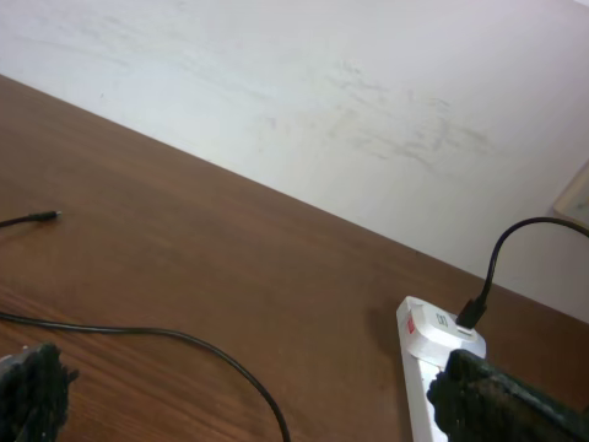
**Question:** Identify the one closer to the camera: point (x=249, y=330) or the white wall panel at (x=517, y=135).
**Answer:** Point (x=249, y=330)

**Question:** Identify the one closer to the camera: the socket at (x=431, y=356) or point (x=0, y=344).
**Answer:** Point (x=0, y=344)

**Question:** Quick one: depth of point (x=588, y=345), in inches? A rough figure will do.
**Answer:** 24 inches

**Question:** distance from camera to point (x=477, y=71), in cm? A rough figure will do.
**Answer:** 54 centimeters

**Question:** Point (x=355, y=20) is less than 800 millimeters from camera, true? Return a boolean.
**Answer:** True

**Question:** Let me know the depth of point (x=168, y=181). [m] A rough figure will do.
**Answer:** 0.52 meters

